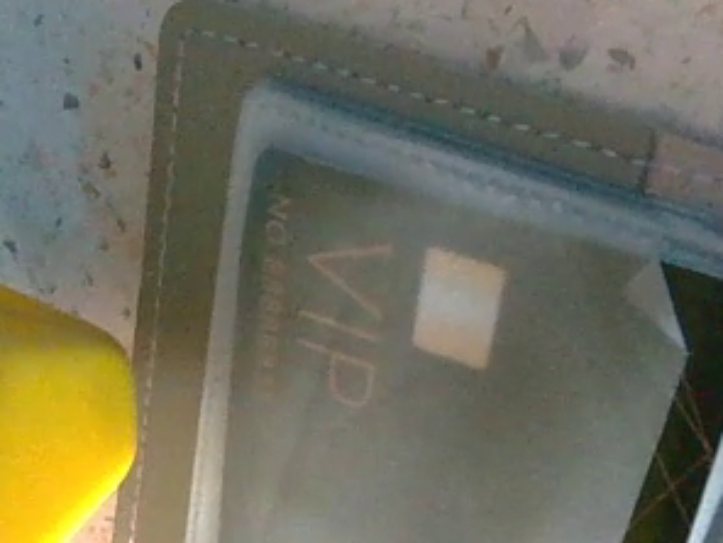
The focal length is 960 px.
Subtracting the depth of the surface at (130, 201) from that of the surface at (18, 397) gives -4 cm.
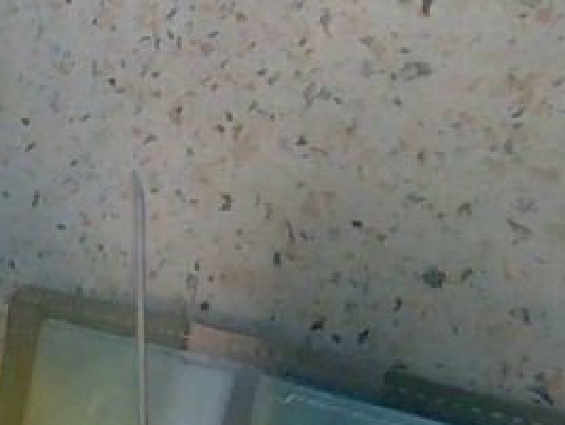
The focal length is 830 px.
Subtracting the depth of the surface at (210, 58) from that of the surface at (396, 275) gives -3 cm.
